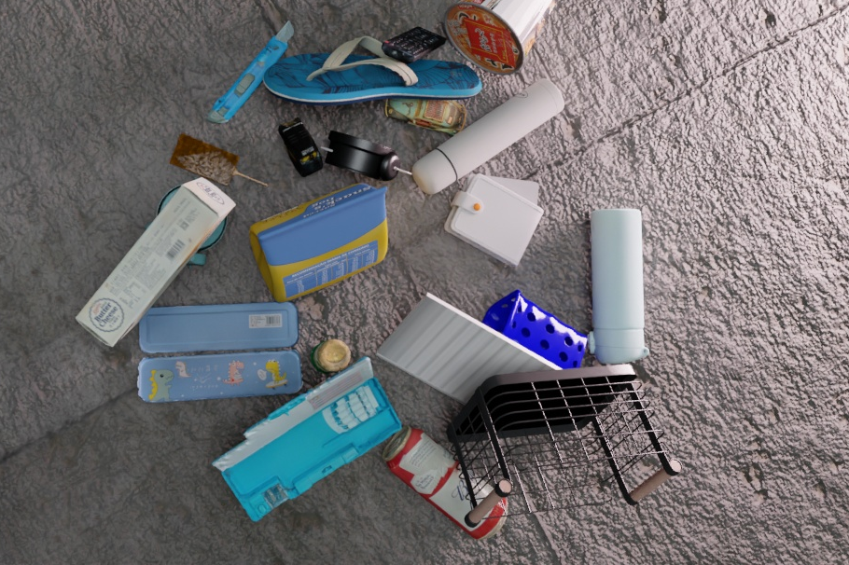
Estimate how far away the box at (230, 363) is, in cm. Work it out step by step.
Opposite edges: (139, 364), (298, 355)
True size across the view: about 20.6 cm
Size in the image = sqrt((298 - 139)^2 + (364 - 355)^2) = 159 px
Focal length: about 860 px
Distance = focal length * true size / size in the image = 860 * 20.6 / 159 = 111.4 cm
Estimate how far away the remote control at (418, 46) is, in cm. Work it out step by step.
Opposite edges: (389, 56), (438, 34)
True size across the view: about 7.0 cm
Size in the image = sqrt((438 - 389)^2 + (56 - 34)^2) = 54 px
Distance = focal length * true size / size in the image = 860 * 7.0 / 54 = 111.5 cm
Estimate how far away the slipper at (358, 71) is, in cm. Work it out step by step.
Opposite edges: (263, 85), (477, 74)
True size across the view: about 27.7 cm
Size in the image = sqrt((477 - 263)^2 + (85 - 74)^2) = 214 px
Distance = focal length * true size / size in the image = 860 * 27.7 / 214 = 111.3 cm
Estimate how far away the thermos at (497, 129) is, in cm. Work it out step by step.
Opposite edges: (416, 184), (559, 88)
True size across the view: about 23.2 cm
Size in the image = sqrt((559 - 416)^2 + (184 - 88)^2) = 172 px
Distance = focal length * true size / size in the image = 860 * 23.2 / 172 = 116.0 cm
